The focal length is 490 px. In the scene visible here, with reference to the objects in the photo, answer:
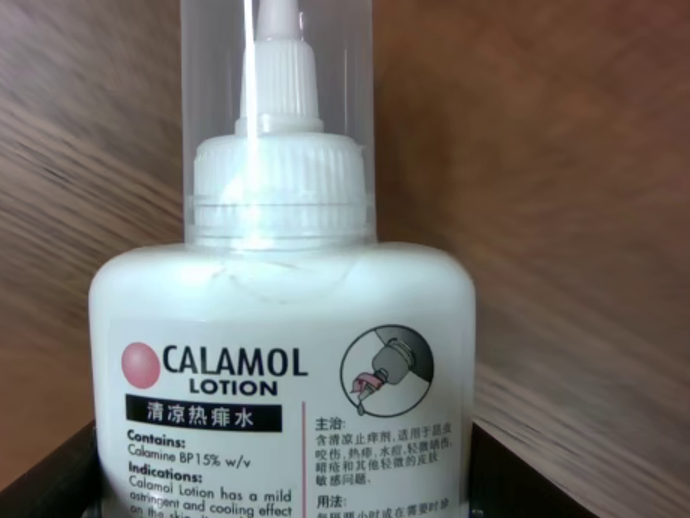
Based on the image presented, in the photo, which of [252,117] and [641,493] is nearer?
[252,117]

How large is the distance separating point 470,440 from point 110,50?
108mm

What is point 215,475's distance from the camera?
0.06 m

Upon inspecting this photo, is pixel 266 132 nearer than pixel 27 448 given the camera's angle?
Yes

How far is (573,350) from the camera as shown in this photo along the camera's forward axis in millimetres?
123

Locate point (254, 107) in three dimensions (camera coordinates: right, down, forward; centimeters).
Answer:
(-1.4, -2.2, 7.1)

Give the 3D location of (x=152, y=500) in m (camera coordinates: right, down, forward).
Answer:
(-0.026, 0.033, 0.063)

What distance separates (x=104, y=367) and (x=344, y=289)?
1.39 inches

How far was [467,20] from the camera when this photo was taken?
114 millimetres

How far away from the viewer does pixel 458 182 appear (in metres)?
0.12

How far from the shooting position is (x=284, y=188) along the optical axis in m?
0.07

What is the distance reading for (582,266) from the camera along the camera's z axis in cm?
12.2

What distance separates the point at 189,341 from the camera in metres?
0.06

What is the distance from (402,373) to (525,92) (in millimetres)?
82

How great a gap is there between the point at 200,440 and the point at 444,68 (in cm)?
9.5

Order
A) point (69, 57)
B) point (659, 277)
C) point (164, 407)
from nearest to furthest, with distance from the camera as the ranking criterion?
point (164, 407) < point (69, 57) < point (659, 277)

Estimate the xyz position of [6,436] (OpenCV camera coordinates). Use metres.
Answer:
(-0.081, 0.042, 0.107)

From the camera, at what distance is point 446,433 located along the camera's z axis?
0.07m

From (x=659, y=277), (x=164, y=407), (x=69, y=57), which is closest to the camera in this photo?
(x=164, y=407)

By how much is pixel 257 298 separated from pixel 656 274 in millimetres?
106

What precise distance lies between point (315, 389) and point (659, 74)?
0.11 metres

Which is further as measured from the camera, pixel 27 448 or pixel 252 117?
pixel 27 448

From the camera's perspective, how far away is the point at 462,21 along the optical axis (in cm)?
11.4
